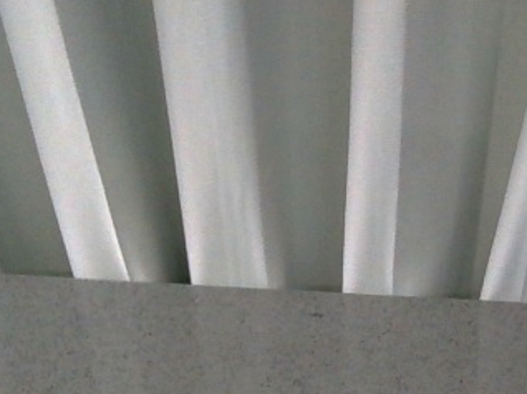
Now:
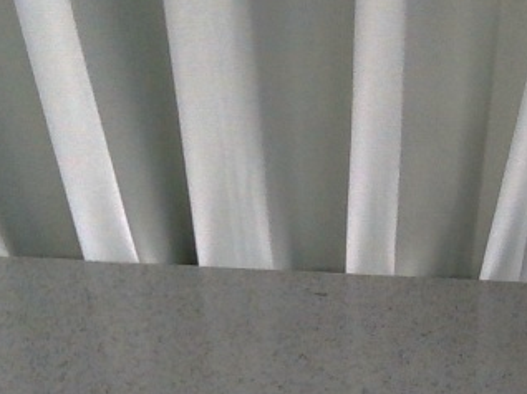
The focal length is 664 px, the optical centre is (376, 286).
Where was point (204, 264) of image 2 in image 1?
[197, 282]
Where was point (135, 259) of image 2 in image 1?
[125, 276]
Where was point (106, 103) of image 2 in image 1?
[95, 118]
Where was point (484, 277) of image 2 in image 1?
[485, 297]
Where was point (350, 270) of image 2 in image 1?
[347, 290]
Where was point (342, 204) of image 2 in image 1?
[338, 221]
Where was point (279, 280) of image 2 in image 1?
[273, 300]
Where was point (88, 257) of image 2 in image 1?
[77, 275]
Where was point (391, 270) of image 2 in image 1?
[390, 290]
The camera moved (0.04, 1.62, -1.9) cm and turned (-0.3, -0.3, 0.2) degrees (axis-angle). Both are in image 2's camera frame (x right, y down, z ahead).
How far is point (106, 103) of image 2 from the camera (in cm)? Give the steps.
Same point in image 1: (95, 118)
Lens distortion: small
With the camera's turn undone = (95, 118) rotated by (0.3, 0.3, -0.2) degrees = (98, 116)
Shift in y = 116 - 103 = 13 px
Pixels from centre = 116 - 286 = -170 px
Depth = (focal length · move down - pixels from centre · move ahead) / shift = (664 · 1.62 - (-170) · (-1.9)) / 13 = (1075.68 - 323) / 13 = 752.68 / 13 = 57.9 cm
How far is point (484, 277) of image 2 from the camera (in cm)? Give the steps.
Same point in image 1: (485, 297)
Lens distortion: small
With the camera's turn undone = (485, 297) rotated by (0.3, 0.3, -0.2) degrees = (489, 293)
Shift in y = 293 - 277 = 16 px
Pixels from centre = 293 - 286 = 7 px
Depth = (focal length · move down - pixels from centre · move ahead) / shift = (664 · 1.62 - 7 · (-1.9)) / 16 = (1075.68 - (-13.3)) / 16 = 1088.98 / 16 = 68.1 cm
